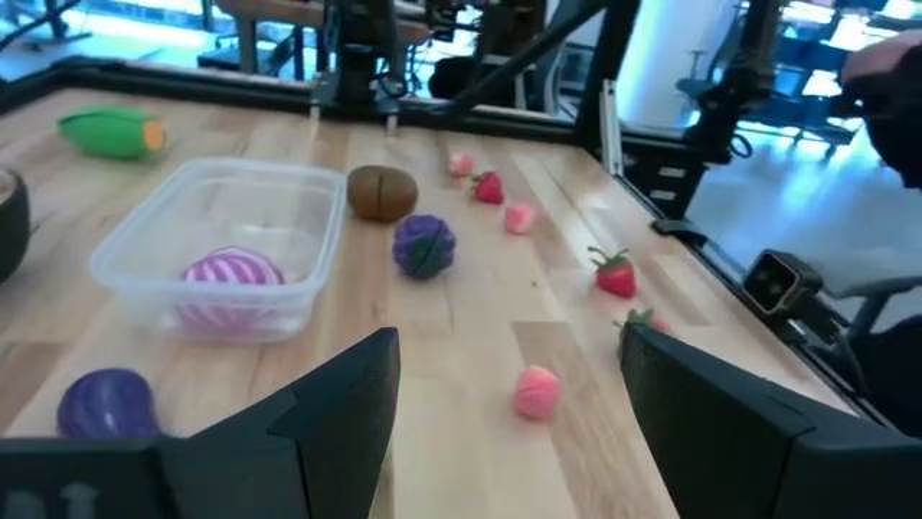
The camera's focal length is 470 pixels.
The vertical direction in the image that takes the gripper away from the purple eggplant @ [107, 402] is up.
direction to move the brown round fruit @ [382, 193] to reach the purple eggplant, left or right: left
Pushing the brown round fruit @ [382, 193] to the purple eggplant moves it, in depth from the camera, closer
